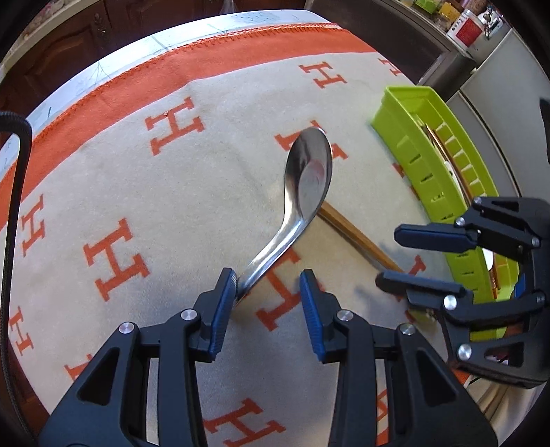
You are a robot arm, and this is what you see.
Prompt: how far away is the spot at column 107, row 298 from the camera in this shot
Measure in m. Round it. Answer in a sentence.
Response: The distance between the lens and the spot at column 107, row 298 is 0.11 m.

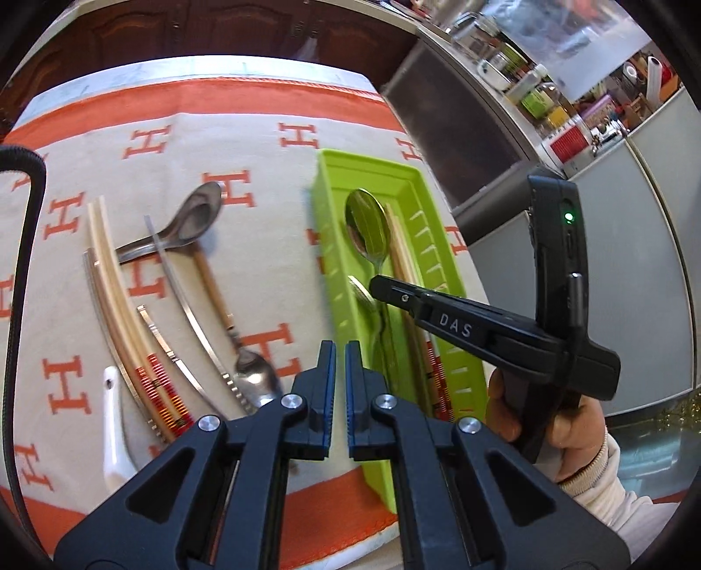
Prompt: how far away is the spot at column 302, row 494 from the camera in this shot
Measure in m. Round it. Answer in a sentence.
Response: The distance between the lens and the spot at column 302, row 494 is 0.15 m.

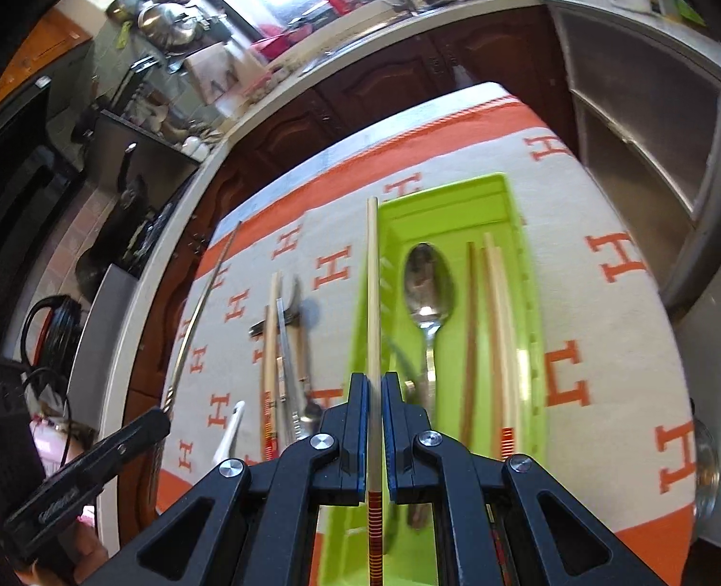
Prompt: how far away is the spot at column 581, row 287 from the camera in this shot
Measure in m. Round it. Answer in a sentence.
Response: The distance between the lens and the spot at column 581, row 287 is 0.16 m.

